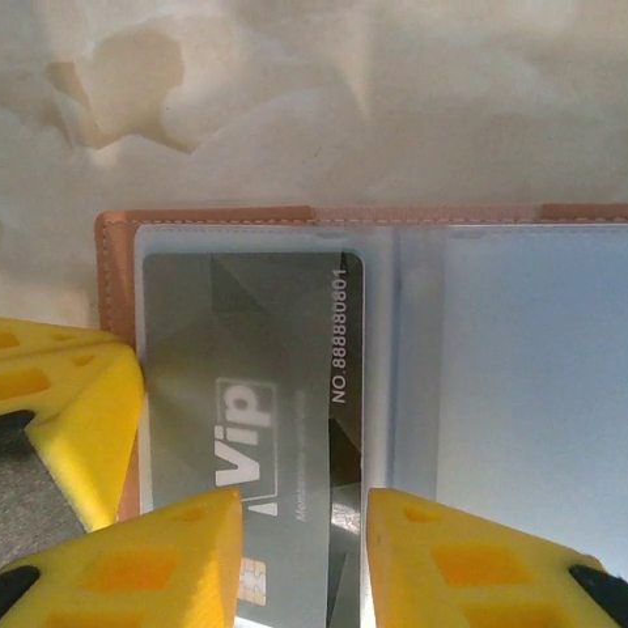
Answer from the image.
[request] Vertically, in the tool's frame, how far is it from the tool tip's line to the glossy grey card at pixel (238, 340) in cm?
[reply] Up: 1.9 cm.
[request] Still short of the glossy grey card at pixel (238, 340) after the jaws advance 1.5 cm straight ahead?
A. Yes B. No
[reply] A. Yes
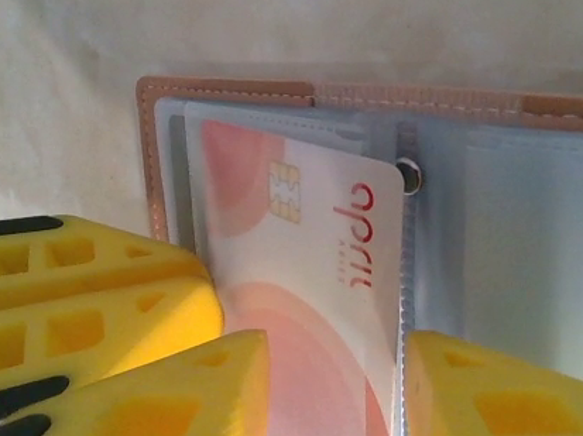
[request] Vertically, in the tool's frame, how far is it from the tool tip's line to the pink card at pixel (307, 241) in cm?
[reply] Up: 0.9 cm.
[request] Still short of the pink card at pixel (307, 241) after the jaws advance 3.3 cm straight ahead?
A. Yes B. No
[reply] B. No
